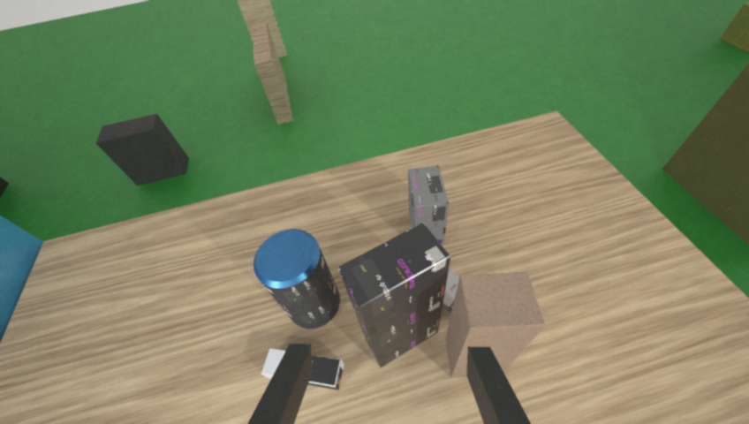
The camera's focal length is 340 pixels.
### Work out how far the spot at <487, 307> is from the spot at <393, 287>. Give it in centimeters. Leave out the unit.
7

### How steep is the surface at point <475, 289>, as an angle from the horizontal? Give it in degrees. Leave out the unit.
0

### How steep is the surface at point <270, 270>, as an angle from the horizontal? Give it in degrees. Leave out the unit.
0

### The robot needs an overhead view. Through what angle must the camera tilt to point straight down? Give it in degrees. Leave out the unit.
38

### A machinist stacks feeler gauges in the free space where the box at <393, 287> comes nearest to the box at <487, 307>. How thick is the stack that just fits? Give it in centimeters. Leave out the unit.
1

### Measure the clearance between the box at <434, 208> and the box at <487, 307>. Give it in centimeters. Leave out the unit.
12

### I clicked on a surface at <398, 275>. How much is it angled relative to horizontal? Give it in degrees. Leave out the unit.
0

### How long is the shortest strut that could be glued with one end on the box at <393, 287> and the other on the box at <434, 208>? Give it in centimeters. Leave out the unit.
8

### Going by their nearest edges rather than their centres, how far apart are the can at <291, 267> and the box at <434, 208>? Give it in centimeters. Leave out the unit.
12

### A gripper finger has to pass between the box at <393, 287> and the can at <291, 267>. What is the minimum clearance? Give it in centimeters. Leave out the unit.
5

